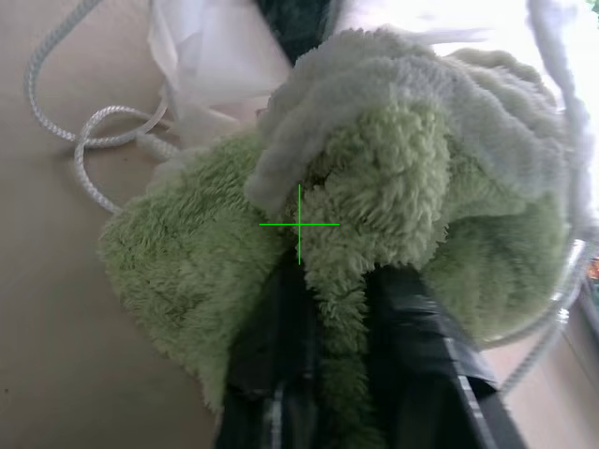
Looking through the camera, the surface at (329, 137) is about 6.6 cm away.
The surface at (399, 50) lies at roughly 7.3 cm from the camera.
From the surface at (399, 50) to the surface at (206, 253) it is 6.0 cm.
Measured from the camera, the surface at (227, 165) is 9.4 cm away.
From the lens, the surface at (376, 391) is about 6.3 cm away.
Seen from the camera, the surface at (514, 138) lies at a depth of 7.6 cm.
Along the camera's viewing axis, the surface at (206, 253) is 8.7 cm out.
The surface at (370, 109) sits 6.4 cm from the camera.
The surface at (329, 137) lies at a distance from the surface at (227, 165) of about 3.7 cm.
